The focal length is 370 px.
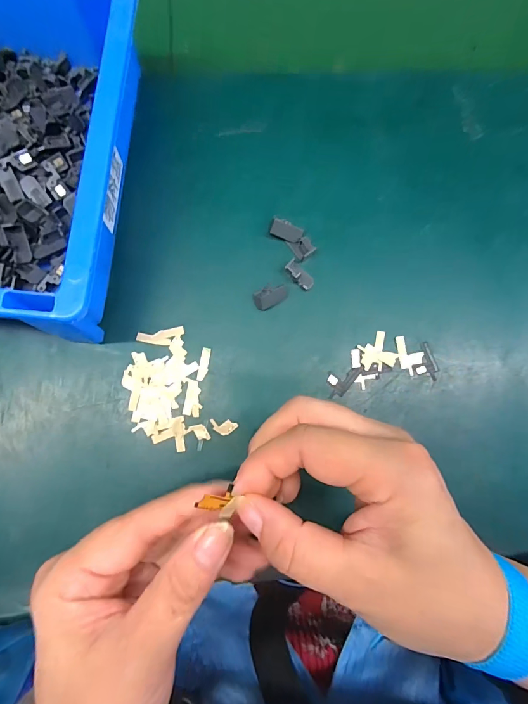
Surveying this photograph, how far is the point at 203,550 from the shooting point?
14.0cm

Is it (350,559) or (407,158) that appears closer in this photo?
(350,559)

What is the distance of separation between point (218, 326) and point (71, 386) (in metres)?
0.101

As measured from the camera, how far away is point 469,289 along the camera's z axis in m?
0.257

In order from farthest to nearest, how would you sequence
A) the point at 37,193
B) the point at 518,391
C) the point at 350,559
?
the point at 518,391, the point at 37,193, the point at 350,559

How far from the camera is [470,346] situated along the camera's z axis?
25.3 cm

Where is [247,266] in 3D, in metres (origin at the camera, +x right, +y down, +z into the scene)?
(-0.011, -0.058, 0.249)

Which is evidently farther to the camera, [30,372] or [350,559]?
[30,372]

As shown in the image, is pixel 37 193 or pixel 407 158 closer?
pixel 37 193

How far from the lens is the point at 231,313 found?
0.244 m

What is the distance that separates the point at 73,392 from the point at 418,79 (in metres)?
0.338

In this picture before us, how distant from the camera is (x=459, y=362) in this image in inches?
9.82

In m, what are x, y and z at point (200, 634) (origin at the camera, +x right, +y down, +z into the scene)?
(-0.050, 0.220, 0.285)

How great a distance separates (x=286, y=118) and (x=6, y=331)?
9.30 inches

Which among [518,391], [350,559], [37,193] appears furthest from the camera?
[518,391]

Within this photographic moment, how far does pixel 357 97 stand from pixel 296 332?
178 mm

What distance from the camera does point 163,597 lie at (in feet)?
0.436

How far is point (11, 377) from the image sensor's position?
0.230 meters

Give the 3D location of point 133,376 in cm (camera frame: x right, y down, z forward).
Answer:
(-8.4, 1.5, 23.5)

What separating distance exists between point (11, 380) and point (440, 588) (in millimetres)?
250

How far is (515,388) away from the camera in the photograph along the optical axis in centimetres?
25.1

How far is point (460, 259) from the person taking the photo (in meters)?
0.261

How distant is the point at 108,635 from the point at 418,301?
24.4 centimetres
